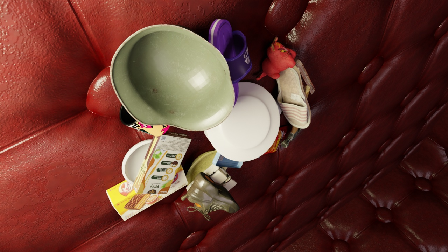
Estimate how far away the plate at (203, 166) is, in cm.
112.7
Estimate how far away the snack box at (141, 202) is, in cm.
100.0
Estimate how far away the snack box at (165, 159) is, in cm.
90.3
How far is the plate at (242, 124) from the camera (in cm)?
96.8
